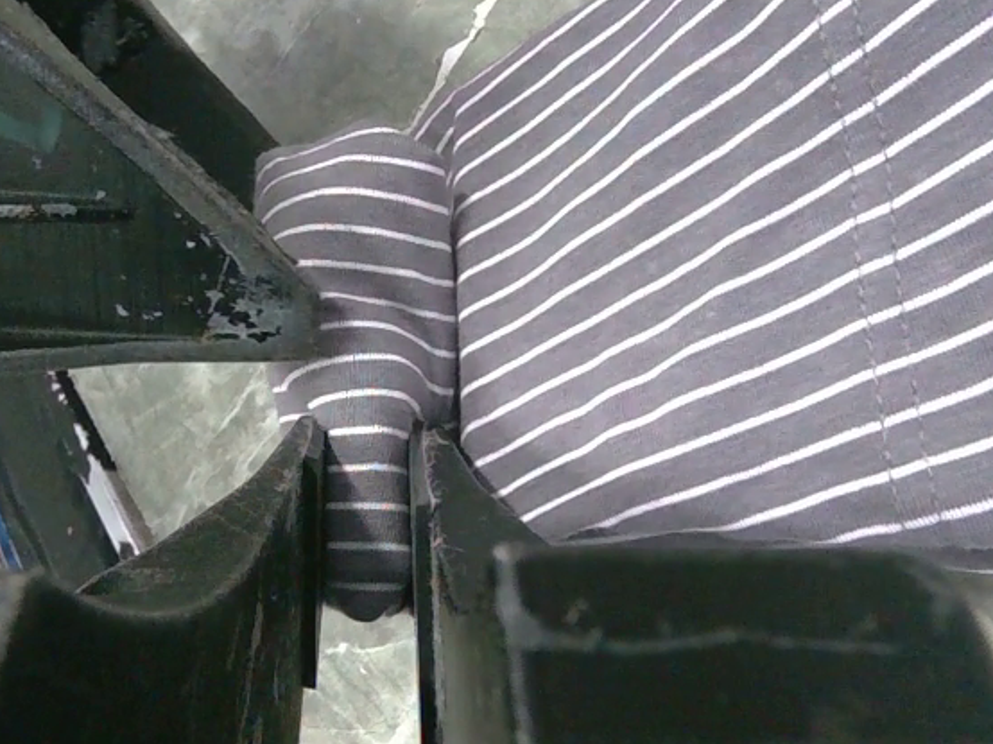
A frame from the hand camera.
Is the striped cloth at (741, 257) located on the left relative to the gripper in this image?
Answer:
no
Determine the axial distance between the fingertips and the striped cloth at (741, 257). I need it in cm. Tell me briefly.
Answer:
Approx. 0.6 cm.
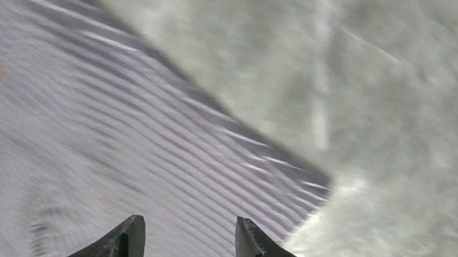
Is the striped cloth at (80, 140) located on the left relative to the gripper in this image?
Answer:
yes
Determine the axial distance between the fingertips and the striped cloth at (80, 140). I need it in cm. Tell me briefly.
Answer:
Approx. 8.6 cm.
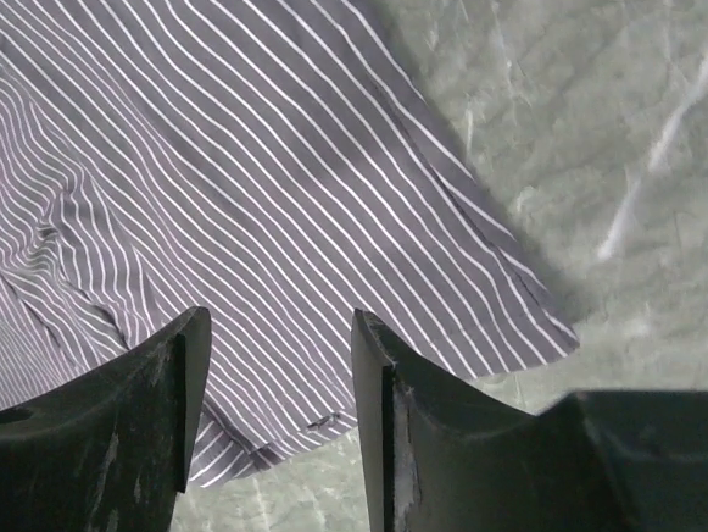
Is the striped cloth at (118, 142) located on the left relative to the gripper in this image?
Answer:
yes
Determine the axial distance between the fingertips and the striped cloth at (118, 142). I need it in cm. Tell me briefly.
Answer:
Approx. 8.3 cm.
